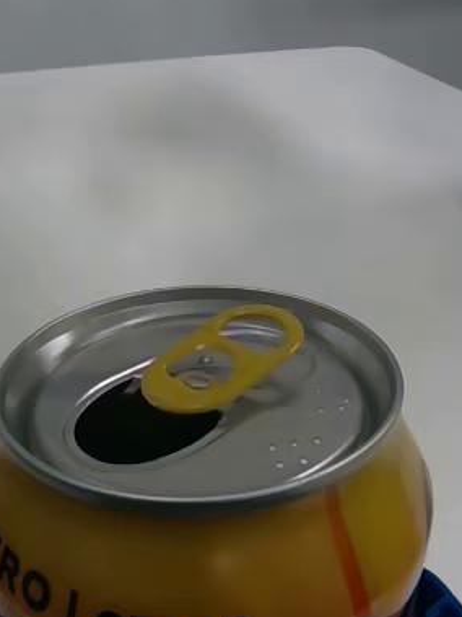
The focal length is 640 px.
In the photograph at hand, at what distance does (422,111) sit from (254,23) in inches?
32.47

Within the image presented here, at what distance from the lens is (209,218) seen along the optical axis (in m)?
0.434

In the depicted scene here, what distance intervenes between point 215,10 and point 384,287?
1.129 metres

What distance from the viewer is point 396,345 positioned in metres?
0.311

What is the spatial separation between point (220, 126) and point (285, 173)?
13.3 cm

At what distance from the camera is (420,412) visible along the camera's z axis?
0.882ft

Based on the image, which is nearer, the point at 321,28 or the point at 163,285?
the point at 163,285

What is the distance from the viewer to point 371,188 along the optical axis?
18.91 inches

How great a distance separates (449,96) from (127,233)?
0.428 m

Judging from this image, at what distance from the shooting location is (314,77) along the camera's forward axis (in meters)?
0.763

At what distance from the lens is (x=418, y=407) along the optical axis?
0.890 ft

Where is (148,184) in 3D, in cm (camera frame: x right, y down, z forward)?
(-6.2, -9.2, 48.8)

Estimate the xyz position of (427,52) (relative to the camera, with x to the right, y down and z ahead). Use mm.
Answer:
(438, -569, 1486)

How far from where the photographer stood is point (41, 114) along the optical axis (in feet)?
2.107

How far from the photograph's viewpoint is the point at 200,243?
405 millimetres

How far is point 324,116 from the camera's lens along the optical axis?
2.077ft

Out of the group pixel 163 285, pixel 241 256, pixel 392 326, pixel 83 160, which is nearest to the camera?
pixel 392 326

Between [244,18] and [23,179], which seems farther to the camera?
[244,18]

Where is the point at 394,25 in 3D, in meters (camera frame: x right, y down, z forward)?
(0.351, -0.608, 1.432)

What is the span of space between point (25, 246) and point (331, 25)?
1.192 metres

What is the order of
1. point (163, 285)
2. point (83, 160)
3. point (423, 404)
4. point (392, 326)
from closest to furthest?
1. point (423, 404)
2. point (392, 326)
3. point (163, 285)
4. point (83, 160)

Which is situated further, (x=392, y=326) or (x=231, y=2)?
(x=231, y=2)

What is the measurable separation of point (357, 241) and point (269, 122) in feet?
0.823
